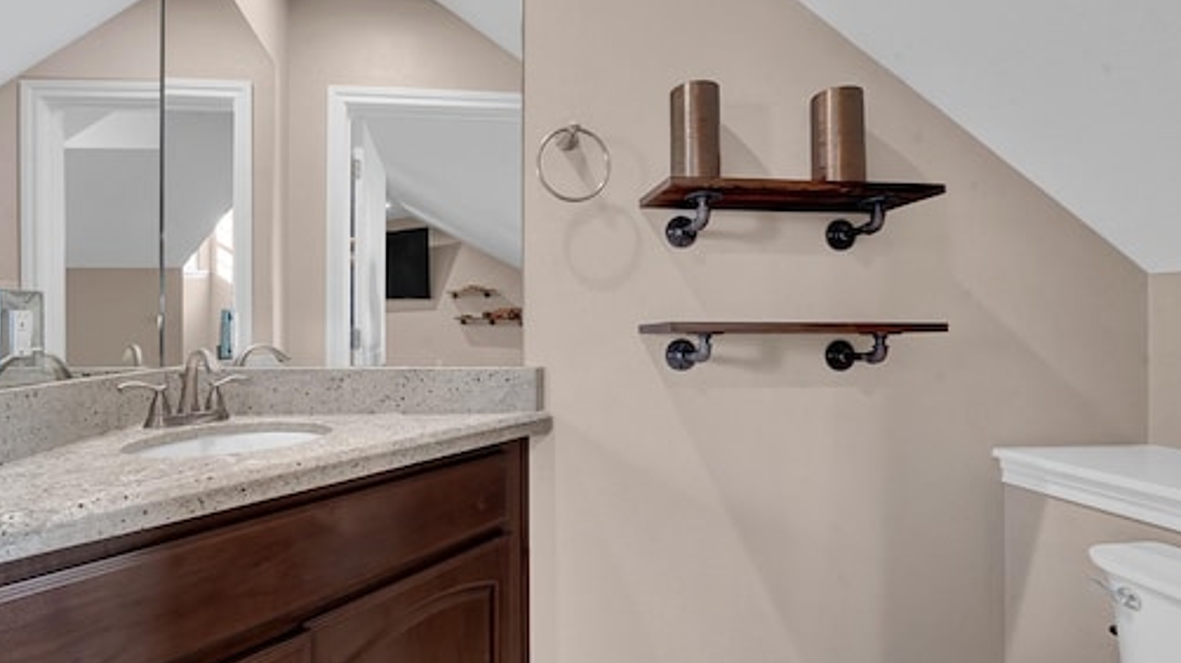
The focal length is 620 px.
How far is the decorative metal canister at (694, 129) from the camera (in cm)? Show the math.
Edge pixels: (694, 79), (695, 179)
True size ≈ 21.6 cm
Apparent size = √((695 - 694)² + (179 - 79)²) = 100 px
Depth = focal length · true size / apparent size = 620 · 21.6 / 100 = 133.9 cm
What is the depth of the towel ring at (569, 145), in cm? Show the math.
Edge pixels: (573, 123), (573, 204)
True size ≈ 19.1 cm
Apparent size = 204 - 123 = 81 px
Depth = focal length · true size / apparent size = 620 · 19.1 / 81 = 146.2 cm
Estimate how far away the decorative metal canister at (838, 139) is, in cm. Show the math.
Edge pixels: (837, 85), (838, 181)
True size ≈ 21.2 cm
Apparent size = √((838 - 837)² + (181 - 85)²) = 96 px
Depth = focal length · true size / apparent size = 620 · 21.2 / 96 = 136.9 cm
